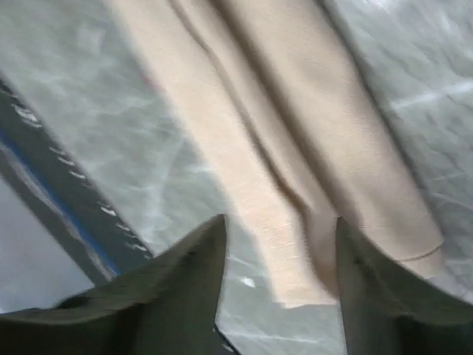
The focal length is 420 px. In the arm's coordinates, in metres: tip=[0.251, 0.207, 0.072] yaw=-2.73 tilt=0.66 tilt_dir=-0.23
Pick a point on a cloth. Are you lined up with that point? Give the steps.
Cloth: at (232, 37)
Where the gripper would land, going straight down: (343, 169)
Error right in the picture ≈ -0.053 m
Error up in the picture ≈ 0.053 m
Picture right, in the arm's axes = (cos(yaw), sin(yaw)) = (cos(-2.73), sin(-2.73)) = (-0.916, -0.400)
Picture up, in the arm's axes = (-sin(yaw), cos(yaw)) = (0.400, -0.916)
Move = error right · picture right + error up · picture up = -0.053 · (-0.916, -0.400) + 0.053 · (0.400, -0.916) = (0.070, -0.027) m
Goal = tip + move = (0.251, 0.207) + (0.070, -0.027) = (0.321, 0.180) m
Length of the move = √(0.070² + (-0.027)²) = 0.075 m
Lined up (within 0.02 m)? 0.075 ≥ 0.02, so no
